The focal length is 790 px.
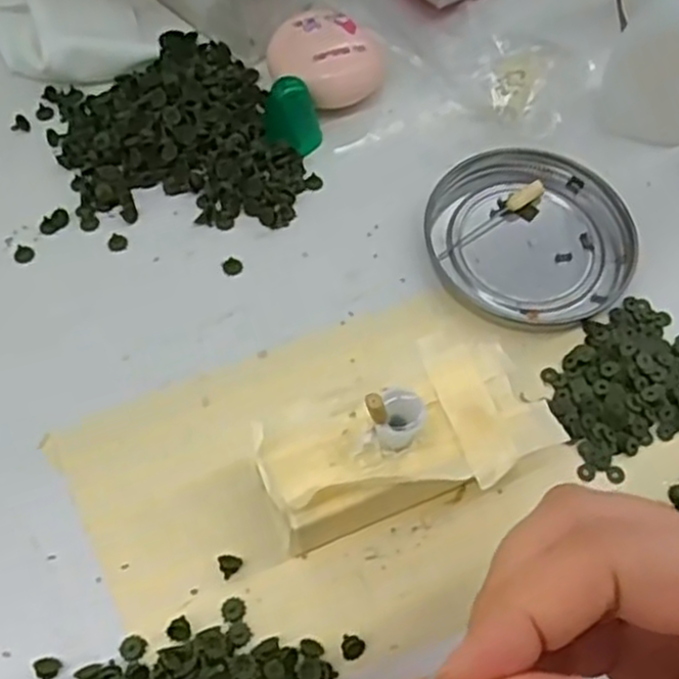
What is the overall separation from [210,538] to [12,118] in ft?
0.65

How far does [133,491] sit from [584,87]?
0.25 metres

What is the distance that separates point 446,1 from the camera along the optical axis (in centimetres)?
35.6

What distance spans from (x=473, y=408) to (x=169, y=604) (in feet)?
0.36

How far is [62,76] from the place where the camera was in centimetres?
32.8

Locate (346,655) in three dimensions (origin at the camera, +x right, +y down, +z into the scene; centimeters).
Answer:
(0.2, 9.3, 23.6)

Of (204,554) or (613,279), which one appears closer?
(204,554)

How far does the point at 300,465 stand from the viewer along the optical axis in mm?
230

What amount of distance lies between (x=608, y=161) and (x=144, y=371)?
0.20m

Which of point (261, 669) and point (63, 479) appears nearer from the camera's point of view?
point (261, 669)

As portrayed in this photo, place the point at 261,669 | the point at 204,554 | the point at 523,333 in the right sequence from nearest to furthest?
the point at 261,669 → the point at 204,554 → the point at 523,333

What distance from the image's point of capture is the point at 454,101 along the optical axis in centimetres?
32.6

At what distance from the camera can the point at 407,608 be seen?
9.61 inches

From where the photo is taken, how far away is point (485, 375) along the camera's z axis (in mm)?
243

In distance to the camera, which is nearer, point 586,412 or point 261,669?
point 261,669

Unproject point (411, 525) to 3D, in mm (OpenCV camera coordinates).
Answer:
(23, 60, 256)

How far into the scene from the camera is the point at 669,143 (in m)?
0.33

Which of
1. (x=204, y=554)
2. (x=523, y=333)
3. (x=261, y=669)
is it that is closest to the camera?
(x=261, y=669)

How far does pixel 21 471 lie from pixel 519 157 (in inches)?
8.64

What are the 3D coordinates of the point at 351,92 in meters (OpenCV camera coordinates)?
(0.005, -0.102, 0.326)

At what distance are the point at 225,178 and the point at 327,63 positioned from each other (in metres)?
0.07

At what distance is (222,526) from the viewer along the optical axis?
254 millimetres

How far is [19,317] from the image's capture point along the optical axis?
0.29 metres
